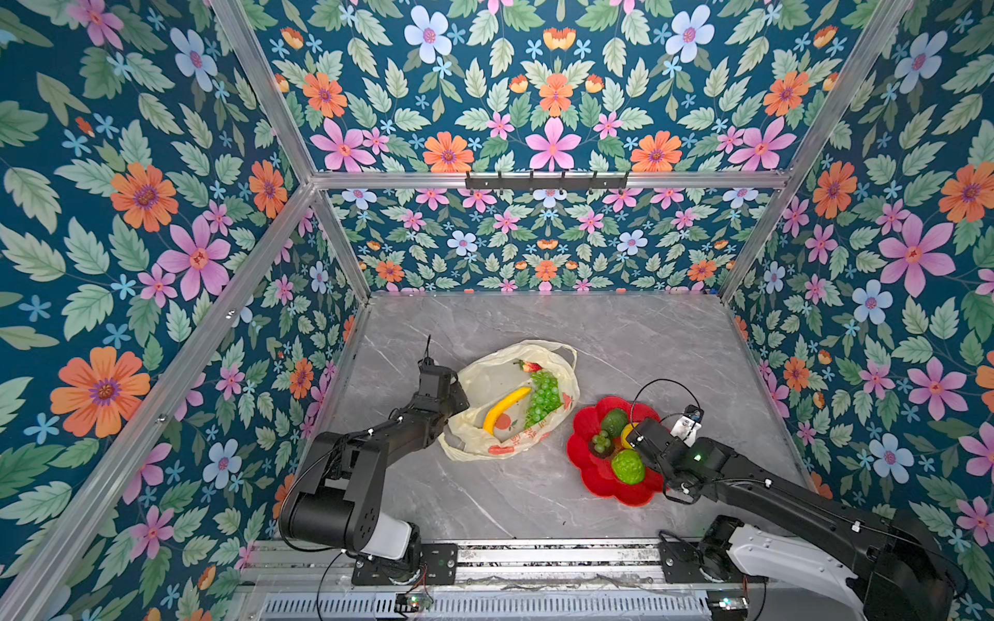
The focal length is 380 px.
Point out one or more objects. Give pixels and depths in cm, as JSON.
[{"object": "aluminium base rail", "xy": [616, 562], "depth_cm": 76.7}, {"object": "black hook rail", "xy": [596, 183], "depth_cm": 93.0}]
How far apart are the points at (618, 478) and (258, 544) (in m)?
0.769
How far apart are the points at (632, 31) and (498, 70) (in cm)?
26.7
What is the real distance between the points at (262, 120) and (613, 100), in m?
0.750
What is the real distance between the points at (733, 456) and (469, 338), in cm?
75.2
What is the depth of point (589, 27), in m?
0.715
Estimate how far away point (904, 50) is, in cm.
68.7
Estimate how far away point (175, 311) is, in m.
0.616
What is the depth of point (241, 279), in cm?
71.5
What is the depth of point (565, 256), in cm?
116.5
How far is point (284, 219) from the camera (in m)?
0.841
